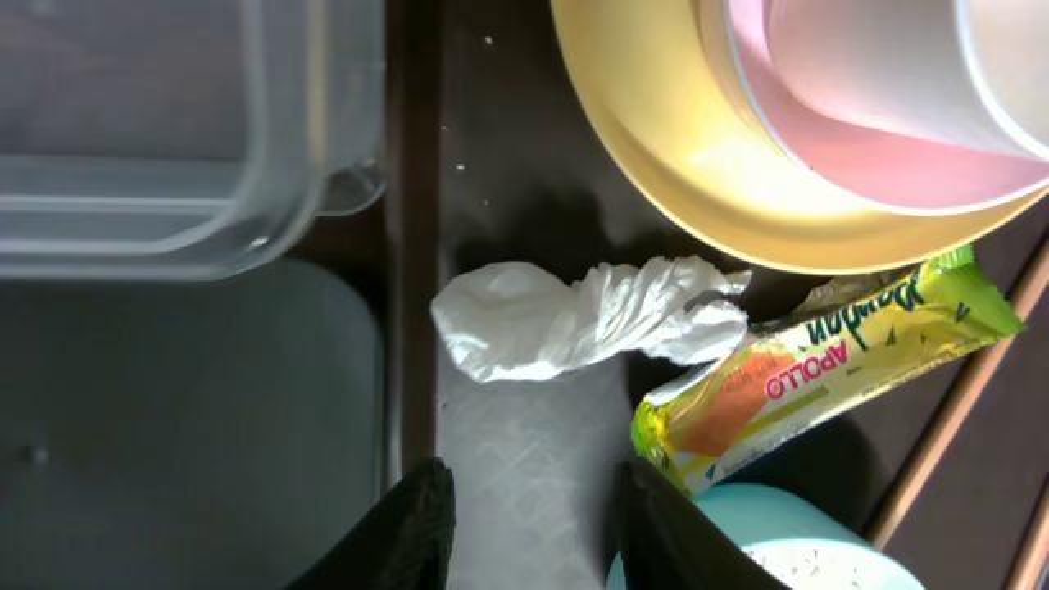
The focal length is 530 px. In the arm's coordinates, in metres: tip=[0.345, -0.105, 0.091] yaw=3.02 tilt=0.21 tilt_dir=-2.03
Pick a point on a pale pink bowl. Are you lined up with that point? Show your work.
Pale pink bowl: at (920, 177)
Where the gripper would land: (510, 358)
Error right in the image ≈ 0.104 m
Error up in the image ≈ 0.053 m
Image right, in the arm's axes = (cos(yaw), sin(yaw)) = (cos(3.02), sin(3.02)) = (-0.993, 0.121)
Image up, in the arm's axes = (-sin(yaw), cos(yaw)) = (-0.121, -0.993)
Move = error right × image right + error up × image up = 0.104 × (-0.993, 0.121) + 0.053 × (-0.121, -0.993) = (-0.110, -0.040) m
Goal = tip + move = (0.345, -0.105) + (-0.110, -0.040) = (0.235, -0.145) m
Distance to move = √((-0.110)² + (-0.040)²) = 0.117 m
Lined up (within 0.02 m)? 0.117 ≥ 0.02, so no
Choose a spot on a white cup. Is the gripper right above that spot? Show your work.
White cup: at (920, 68)
Where the gripper would land: (510, 358)
Error right in the image ≈ 0.073 m
Error up in the image ≈ 0.074 m
Image right, in the arm's axes = (cos(yaw), sin(yaw)) = (cos(3.02), sin(3.02)) = (-0.993, 0.121)
Image up, in the arm's axes = (-sin(yaw), cos(yaw)) = (-0.121, -0.993)
Move = error right × image right + error up × image up = 0.073 × (-0.993, 0.121) + 0.074 × (-0.121, -0.993) = (-0.081, -0.065) m
Goal = tip + move = (0.345, -0.105) + (-0.081, -0.065) = (0.264, -0.170) m
Distance to move = √((-0.081)² + (-0.065)²) = 0.104 m
Lined up (within 0.02 m)? 0.104 ≥ 0.02, so no
